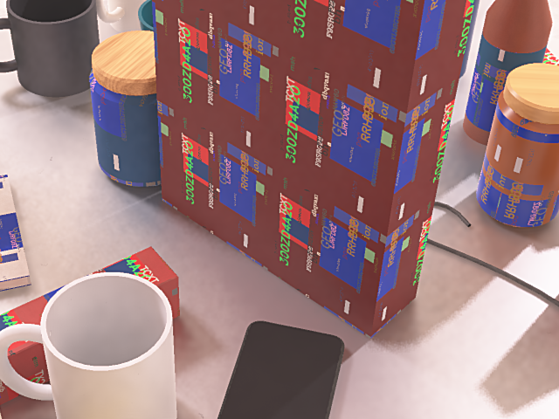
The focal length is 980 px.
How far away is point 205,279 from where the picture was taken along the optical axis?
0.729m

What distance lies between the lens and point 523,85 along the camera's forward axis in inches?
28.55

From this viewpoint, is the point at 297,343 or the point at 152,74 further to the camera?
the point at 152,74

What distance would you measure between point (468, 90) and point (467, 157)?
0.102 meters

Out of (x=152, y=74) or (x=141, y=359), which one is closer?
(x=141, y=359)

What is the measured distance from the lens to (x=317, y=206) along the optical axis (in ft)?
2.159

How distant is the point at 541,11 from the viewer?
78.4 centimetres

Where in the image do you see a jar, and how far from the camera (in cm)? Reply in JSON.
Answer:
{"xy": [533, 144], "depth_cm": 72.5}

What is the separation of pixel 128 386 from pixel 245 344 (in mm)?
135

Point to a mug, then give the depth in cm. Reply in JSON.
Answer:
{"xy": [100, 338], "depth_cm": 63.0}

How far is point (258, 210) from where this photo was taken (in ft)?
2.319

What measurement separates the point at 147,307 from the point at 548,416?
274mm

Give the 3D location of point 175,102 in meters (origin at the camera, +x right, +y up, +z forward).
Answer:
(-0.075, 0.078, 0.710)

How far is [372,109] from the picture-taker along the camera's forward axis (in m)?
0.577

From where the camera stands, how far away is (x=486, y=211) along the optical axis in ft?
2.588

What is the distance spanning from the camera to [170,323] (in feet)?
1.863

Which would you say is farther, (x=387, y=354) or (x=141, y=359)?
(x=387, y=354)

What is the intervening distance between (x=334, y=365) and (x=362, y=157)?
150 mm

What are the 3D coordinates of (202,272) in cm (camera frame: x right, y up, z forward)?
(-5.8, -4.8, 73.4)
